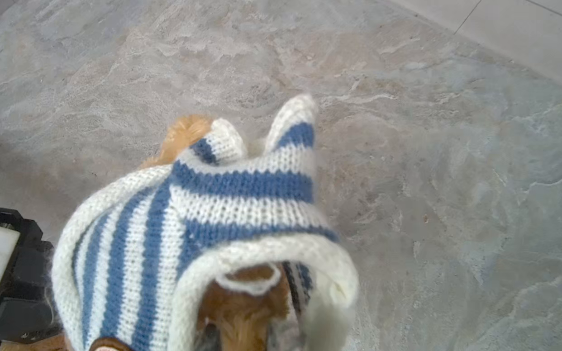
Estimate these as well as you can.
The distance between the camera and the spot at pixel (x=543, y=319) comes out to 0.42 metres.
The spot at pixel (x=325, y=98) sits 0.49 metres from the camera.
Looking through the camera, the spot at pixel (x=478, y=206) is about 0.46 metres away.
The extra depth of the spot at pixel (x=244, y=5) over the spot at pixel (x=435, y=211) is 0.09 metres.
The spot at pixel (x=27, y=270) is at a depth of 0.18 metres.
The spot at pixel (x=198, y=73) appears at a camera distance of 0.48 metres.
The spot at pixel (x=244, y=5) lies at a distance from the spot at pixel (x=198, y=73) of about 0.16 metres.
